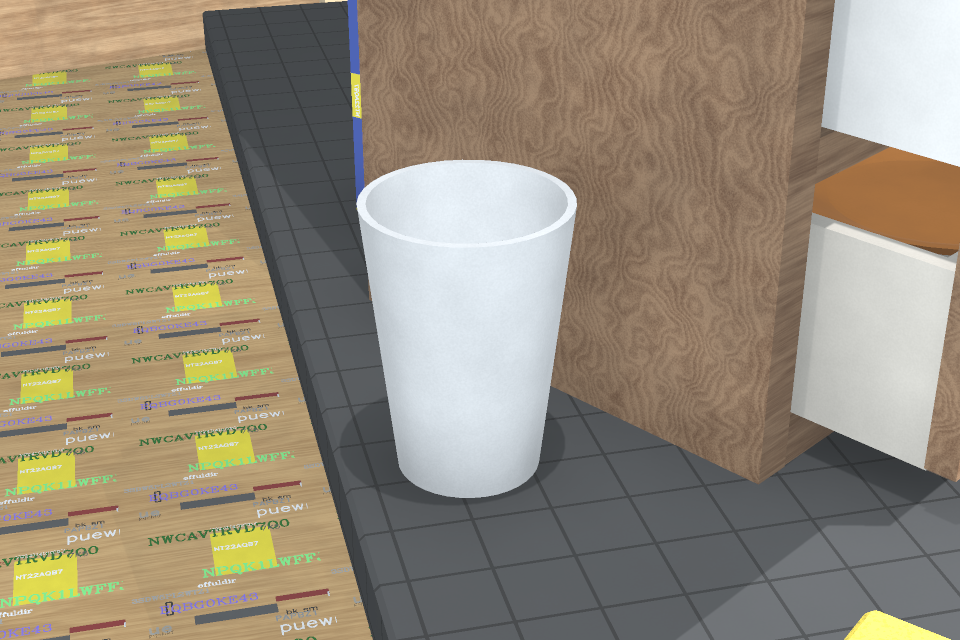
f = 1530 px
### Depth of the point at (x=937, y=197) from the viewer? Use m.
0.710

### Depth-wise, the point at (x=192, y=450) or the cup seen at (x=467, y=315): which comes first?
cup seen at (x=467, y=315)

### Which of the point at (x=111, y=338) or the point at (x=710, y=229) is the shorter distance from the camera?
point at (x=710, y=229)

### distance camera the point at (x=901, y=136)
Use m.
0.483

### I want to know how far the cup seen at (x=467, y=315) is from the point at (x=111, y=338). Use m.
1.979

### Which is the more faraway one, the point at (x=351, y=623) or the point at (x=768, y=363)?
point at (x=351, y=623)

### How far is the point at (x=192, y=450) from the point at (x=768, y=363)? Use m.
1.665

